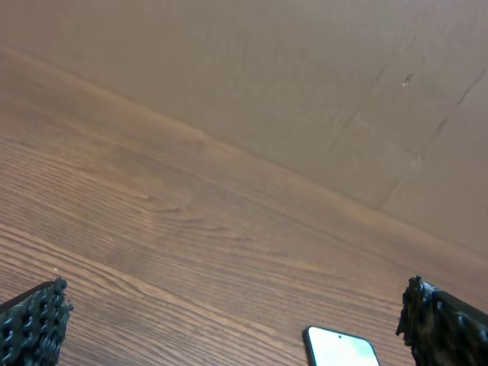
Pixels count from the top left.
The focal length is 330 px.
**Question:** The phone is the target. How far do I shift sideways and vertically to align, in m? Round it. Count right and down as positive.
**Answer:** [+0.11, +0.21]

**Question:** How far must the end effector move forward until its tips are level with the phone, in m? Round it.
**Answer:** 0.14

